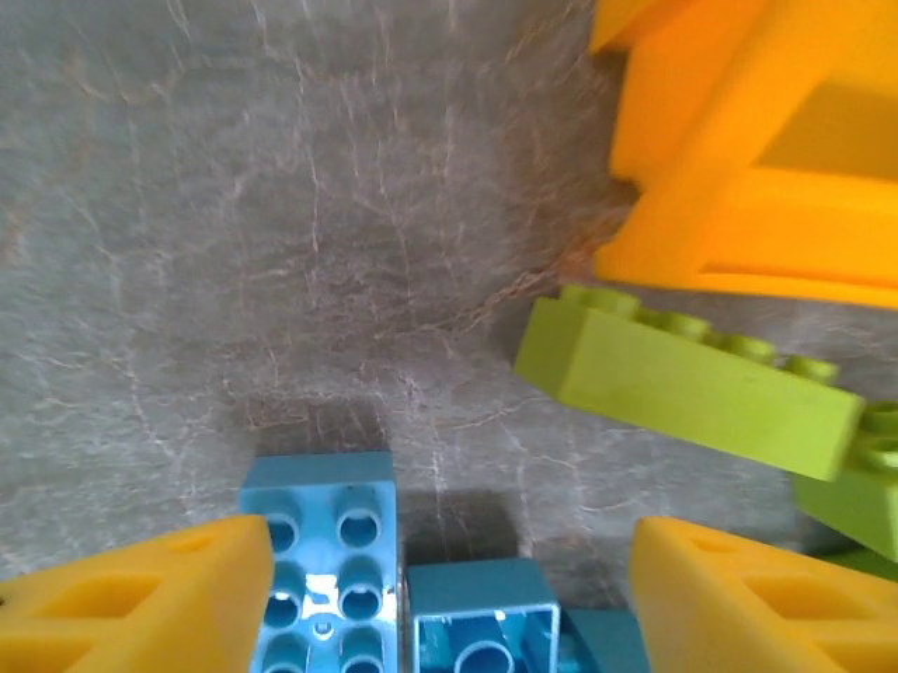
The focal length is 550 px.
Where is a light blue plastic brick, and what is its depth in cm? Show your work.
Location: (484, 616)
Edges: (411, 615), (559, 615)
Apparent size = 559 − 411 = 148 px
Physical size ≈ 3.2 cm
Distance from the camera = focal length × physical size / apparent size = 550 × 3.2 / 148 = 11.9 cm
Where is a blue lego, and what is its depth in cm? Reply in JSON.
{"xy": [599, 638], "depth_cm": 13.5}
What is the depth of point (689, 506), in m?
0.147
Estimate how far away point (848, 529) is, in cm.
13.6
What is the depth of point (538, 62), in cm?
12.5
